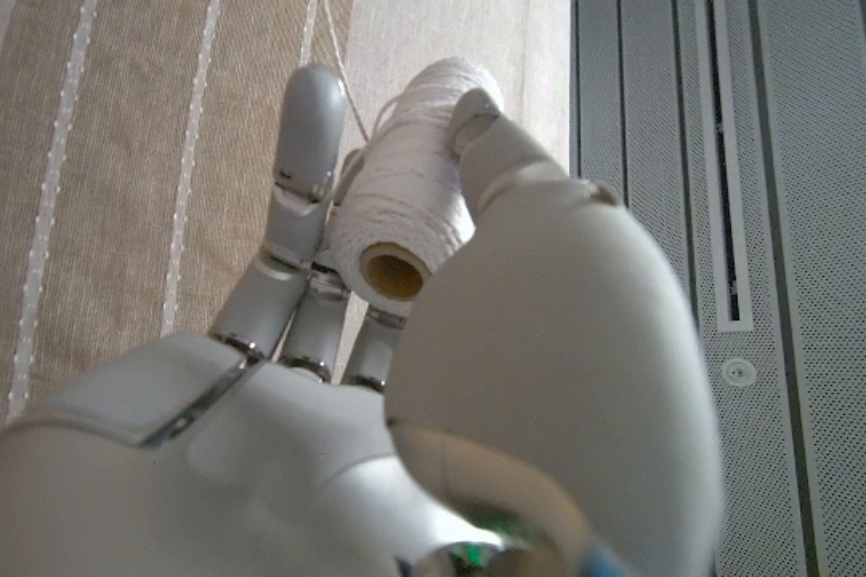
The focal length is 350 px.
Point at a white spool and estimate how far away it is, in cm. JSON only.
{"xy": [403, 223], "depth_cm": 10.1}
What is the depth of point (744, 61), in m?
0.945
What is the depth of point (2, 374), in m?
0.300
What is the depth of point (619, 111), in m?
1.207
